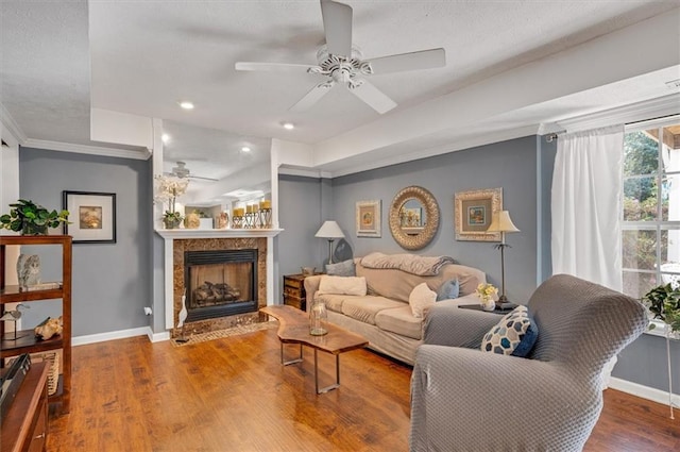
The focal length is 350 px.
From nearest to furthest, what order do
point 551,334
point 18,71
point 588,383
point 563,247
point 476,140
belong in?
point 588,383, point 551,334, point 18,71, point 563,247, point 476,140

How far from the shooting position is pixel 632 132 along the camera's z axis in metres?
2.83

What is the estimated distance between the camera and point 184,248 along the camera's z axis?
4305 millimetres

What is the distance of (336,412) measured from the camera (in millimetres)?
2494

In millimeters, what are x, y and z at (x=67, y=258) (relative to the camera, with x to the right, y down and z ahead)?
(-2011, 243, 2547)

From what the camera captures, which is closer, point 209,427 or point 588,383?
point 588,383

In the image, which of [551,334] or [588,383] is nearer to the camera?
[588,383]

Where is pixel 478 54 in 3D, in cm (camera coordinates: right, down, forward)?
(103, -128, 258)

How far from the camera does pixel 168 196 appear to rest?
4.02 m

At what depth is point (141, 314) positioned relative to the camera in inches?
171

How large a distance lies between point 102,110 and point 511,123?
4.19m

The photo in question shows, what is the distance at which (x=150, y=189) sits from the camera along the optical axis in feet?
13.9

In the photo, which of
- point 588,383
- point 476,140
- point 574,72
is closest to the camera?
point 588,383

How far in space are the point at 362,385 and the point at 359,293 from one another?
1.58 meters

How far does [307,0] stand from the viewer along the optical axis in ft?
6.40

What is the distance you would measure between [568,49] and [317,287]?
3.55 metres

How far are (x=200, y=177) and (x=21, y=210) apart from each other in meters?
2.06

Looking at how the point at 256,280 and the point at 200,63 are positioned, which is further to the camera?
the point at 256,280

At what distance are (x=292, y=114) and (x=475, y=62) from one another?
1.95m

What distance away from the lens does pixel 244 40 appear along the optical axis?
7.75 feet

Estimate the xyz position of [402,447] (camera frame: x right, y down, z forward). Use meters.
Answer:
(0.38, 1.34, 2.09)

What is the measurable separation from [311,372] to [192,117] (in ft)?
10.0

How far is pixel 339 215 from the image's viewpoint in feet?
19.0
